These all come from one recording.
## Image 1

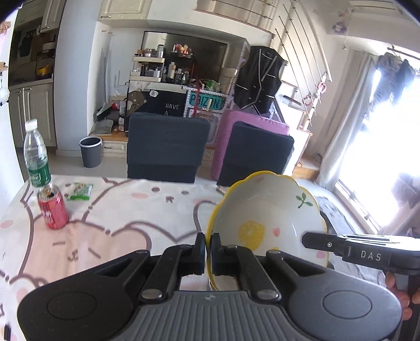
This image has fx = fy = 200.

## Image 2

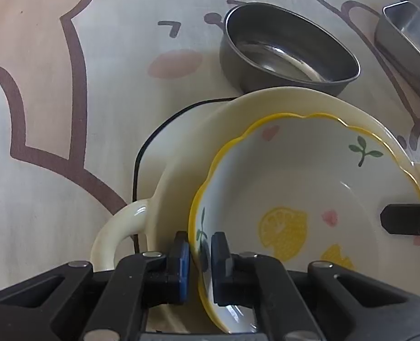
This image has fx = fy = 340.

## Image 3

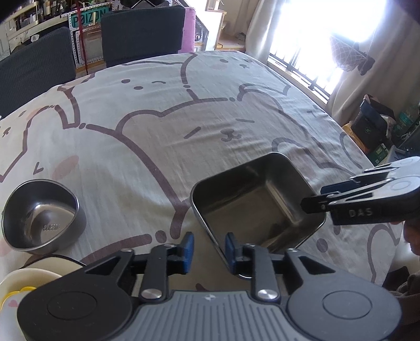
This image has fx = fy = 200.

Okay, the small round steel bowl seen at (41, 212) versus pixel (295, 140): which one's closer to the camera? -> the small round steel bowl seen at (41, 212)
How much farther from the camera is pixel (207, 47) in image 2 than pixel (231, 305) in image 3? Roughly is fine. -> 0.2 metres
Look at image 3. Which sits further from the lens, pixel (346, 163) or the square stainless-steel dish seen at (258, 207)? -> pixel (346, 163)
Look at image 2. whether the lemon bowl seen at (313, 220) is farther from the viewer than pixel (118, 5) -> no
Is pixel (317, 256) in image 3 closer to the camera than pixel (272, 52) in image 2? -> yes
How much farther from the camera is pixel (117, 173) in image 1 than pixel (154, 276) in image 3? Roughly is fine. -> 1.7 metres
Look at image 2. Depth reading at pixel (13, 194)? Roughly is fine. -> 0.2 metres
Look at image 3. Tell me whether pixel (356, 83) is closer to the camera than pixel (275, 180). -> no
